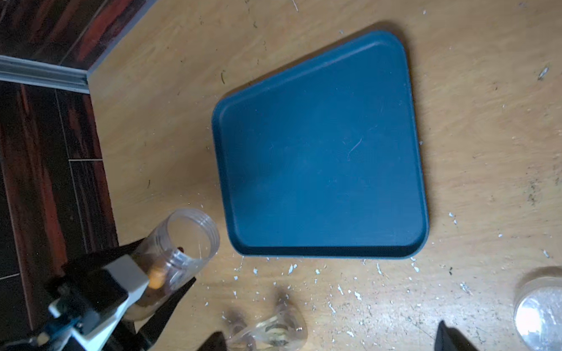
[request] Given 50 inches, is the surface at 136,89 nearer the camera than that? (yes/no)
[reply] Yes.
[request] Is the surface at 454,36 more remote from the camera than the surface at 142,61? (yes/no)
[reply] No.
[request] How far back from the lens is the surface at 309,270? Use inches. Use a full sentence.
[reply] The surface at 309,270 has a depth from the camera of 14.6 inches.
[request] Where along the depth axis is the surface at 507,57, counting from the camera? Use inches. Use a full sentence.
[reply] The range from the camera to the surface at 507,57 is 8.4 inches.
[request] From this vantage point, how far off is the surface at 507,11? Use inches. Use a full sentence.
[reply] The estimated depth of the surface at 507,11 from the camera is 8.3 inches.
